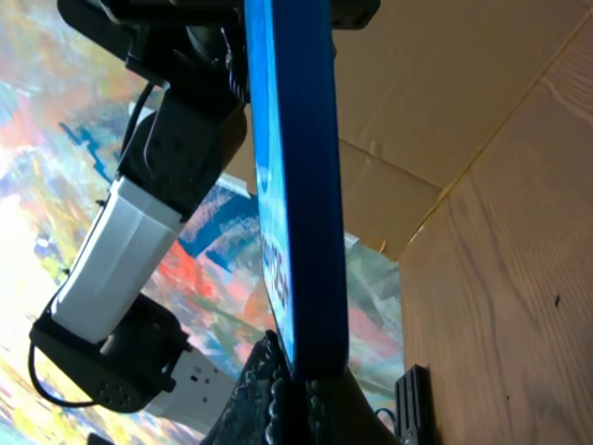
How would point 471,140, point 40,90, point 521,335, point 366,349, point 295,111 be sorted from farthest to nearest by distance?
point 366,349 > point 40,90 > point 471,140 > point 521,335 > point 295,111

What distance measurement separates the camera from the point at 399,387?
0.655m

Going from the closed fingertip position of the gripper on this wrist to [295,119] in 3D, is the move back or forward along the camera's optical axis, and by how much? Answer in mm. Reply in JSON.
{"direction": "back", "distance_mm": 44}

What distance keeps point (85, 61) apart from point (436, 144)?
0.797 m

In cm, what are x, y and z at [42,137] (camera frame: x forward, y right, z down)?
(102.7, -66.9, -22.3)

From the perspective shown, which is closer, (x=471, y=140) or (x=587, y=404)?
(x=587, y=404)

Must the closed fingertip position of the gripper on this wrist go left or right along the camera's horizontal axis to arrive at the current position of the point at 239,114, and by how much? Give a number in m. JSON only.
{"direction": "left", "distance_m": 0.033}

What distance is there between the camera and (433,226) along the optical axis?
860 millimetres

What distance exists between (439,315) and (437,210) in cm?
27.3

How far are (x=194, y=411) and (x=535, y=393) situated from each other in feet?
1.148

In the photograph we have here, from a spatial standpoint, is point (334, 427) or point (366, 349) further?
point (366, 349)

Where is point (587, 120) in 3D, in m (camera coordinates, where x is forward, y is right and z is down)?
(0.537, 0.385, -0.135)

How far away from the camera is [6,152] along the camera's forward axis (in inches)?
42.19

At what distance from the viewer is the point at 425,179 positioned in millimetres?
859

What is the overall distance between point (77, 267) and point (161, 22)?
0.735 feet

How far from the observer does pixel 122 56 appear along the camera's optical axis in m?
0.237

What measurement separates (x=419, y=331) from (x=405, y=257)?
24.9cm

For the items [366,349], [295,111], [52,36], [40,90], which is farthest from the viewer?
[366,349]

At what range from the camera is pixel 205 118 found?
0.754 ft

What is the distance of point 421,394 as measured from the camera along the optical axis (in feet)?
1.949

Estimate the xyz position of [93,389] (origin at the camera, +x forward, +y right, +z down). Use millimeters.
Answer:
(344, -178, 147)

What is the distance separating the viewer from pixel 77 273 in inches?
11.92

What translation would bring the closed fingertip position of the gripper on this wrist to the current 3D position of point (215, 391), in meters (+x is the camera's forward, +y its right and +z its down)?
(0.305, -0.078, 0.135)

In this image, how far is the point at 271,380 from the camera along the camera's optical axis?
0.244 feet

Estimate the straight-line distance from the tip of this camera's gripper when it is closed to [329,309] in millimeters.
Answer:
47

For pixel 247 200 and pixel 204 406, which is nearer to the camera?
pixel 204 406

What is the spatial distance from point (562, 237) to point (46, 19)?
1061 millimetres
